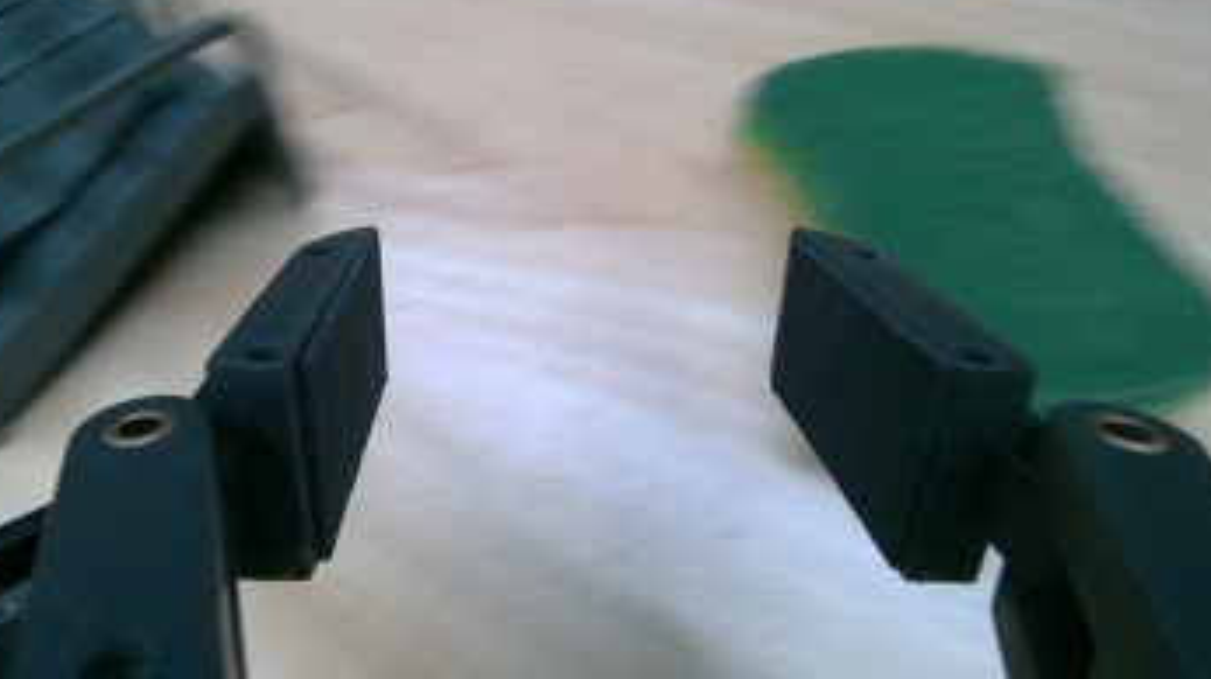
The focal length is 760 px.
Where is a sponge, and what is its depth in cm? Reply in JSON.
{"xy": [988, 190], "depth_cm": 16.1}
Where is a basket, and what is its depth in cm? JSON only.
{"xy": [5, 155], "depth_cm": 14.6}
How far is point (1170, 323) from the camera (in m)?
0.14
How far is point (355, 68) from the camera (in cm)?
24.1
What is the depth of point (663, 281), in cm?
18.4
